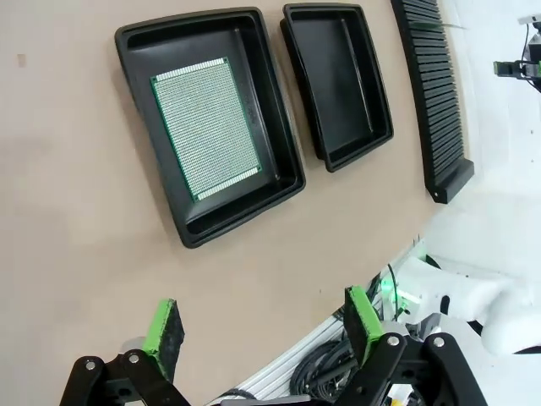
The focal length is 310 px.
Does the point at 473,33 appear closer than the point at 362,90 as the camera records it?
No

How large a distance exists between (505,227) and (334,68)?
1.702 m

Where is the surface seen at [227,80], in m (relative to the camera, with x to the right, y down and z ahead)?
(-0.039, -0.120, 0.274)

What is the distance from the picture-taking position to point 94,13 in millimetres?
190

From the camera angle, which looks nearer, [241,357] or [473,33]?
[241,357]

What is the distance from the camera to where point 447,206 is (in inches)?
67.10

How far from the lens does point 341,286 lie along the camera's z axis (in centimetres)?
41.7

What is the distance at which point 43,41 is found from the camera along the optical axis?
0.562 feet

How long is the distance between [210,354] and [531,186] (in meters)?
1.752

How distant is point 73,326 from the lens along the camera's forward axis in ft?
0.719

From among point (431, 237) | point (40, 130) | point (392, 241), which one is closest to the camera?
point (40, 130)

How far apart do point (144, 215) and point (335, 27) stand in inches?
12.55

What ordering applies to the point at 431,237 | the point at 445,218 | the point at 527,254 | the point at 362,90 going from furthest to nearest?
the point at 431,237
the point at 445,218
the point at 527,254
the point at 362,90

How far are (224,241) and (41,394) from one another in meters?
0.257

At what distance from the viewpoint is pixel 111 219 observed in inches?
9.17

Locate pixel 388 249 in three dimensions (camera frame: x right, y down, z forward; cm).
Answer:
(19.8, 7.2, 47.5)

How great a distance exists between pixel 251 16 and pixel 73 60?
163mm

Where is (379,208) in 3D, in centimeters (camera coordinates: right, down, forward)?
(16.9, 0.3, 44.3)

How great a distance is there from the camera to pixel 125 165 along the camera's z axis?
9.20 inches

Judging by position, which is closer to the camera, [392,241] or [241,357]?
[241,357]

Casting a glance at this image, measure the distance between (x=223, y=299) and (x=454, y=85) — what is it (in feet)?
1.987

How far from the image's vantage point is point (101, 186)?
0.224 metres

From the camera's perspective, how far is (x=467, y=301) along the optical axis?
0.609 metres
